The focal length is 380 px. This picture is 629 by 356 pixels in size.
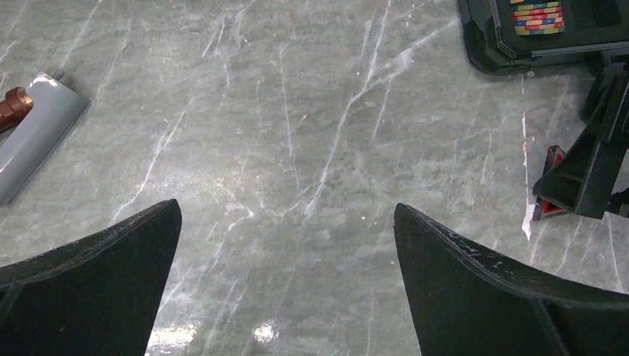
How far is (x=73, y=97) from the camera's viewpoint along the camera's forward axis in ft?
0.934

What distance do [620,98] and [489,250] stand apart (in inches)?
9.22

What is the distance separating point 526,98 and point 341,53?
0.578 feet

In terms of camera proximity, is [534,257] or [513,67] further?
[534,257]

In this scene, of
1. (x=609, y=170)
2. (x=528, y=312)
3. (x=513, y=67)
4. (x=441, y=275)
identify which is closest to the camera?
(x=528, y=312)

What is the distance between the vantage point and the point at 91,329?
3.42 inches

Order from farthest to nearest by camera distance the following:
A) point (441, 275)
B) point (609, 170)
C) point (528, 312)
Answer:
1. point (609, 170)
2. point (441, 275)
3. point (528, 312)

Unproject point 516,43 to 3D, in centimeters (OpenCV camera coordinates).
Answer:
(15.9, -10.6, 30.3)

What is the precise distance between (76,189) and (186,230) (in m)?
0.093

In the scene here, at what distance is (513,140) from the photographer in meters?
0.351

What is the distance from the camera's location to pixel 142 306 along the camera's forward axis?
114 millimetres

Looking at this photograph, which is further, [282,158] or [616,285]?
[616,285]

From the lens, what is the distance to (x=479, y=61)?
1.090 feet

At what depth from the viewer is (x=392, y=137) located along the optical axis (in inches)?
13.24

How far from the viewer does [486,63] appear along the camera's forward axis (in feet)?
1.070

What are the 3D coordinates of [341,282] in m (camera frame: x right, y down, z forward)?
(0.022, 0.086, 0.320)

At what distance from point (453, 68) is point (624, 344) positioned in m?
0.335

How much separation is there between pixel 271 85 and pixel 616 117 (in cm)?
25.0

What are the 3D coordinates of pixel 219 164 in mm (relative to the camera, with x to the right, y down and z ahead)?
(-79, -11, 315)

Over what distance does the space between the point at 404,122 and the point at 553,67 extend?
0.514 feet

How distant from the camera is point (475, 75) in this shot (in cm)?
35.1

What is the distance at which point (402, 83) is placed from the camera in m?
0.342
